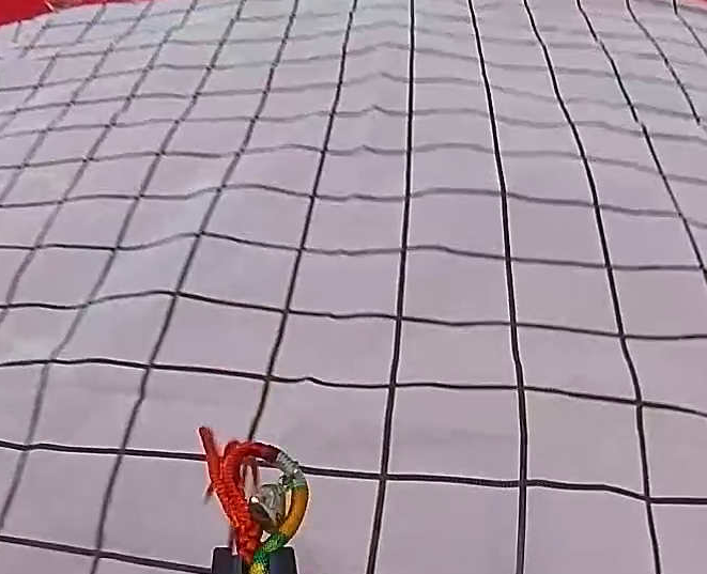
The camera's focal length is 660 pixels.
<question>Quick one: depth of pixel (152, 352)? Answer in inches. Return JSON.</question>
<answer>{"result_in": 10.0}</answer>
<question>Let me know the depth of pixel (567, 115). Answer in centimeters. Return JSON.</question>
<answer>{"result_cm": 37.1}</answer>
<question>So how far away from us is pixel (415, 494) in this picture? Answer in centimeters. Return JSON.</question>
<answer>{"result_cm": 20.8}</answer>
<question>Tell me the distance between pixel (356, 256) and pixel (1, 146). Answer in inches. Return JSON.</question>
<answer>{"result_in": 10.6}</answer>
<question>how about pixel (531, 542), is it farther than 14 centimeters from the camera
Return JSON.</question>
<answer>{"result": true}</answer>
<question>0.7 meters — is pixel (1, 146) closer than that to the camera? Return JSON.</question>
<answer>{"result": true}</answer>
